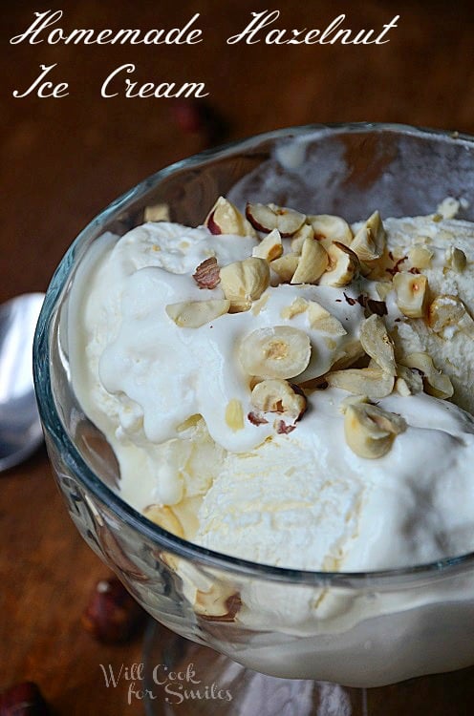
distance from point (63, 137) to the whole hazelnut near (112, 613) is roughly 14 centimeters
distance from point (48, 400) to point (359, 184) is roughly 9 centimeters
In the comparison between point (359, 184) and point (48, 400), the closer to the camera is point (48, 400).
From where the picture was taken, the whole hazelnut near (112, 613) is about 32 centimeters away.
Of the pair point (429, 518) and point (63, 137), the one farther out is point (63, 137).
